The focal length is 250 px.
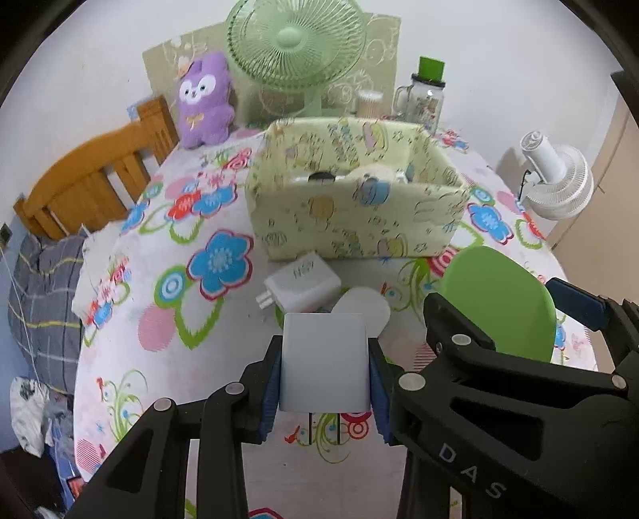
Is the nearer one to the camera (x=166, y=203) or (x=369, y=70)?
(x=166, y=203)

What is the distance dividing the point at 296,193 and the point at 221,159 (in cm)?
32.5

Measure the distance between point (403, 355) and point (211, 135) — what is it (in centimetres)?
53.2

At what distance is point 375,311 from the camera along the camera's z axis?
21.0cm

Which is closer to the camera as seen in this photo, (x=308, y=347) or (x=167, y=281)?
(x=308, y=347)

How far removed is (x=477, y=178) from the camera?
362mm

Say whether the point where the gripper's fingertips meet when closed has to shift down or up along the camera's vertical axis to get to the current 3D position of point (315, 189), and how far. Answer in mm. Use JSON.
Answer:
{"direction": "up", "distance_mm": 102}

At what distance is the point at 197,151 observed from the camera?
43.2 centimetres

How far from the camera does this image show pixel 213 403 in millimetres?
63

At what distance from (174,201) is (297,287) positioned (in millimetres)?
286

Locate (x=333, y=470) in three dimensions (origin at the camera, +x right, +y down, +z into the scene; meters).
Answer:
(0.009, 0.154, 0.153)

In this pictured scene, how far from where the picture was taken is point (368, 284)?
0.246 meters

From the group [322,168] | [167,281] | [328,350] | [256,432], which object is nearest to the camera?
[256,432]

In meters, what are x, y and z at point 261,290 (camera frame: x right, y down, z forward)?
(-0.062, 0.011, 0.245)

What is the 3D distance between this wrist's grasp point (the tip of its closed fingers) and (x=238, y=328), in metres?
0.123

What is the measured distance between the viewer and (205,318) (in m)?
0.228

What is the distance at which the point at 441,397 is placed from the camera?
0.054 meters

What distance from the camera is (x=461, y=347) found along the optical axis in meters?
0.068

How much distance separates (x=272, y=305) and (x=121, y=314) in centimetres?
20.4

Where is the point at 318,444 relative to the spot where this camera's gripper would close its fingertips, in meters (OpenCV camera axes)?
(-0.003, 0.099, 0.035)

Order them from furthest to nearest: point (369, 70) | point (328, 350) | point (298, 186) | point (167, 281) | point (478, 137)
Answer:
point (478, 137), point (369, 70), point (167, 281), point (298, 186), point (328, 350)

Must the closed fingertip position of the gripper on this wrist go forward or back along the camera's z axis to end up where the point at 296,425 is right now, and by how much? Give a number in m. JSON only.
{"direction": "forward", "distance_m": 0.045}

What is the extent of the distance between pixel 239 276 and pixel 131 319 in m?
0.149

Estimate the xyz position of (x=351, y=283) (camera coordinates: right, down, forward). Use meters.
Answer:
(0.029, 0.004, 0.247)

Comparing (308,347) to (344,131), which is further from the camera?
(344,131)

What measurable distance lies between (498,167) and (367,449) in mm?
937

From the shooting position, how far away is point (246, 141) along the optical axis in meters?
0.434
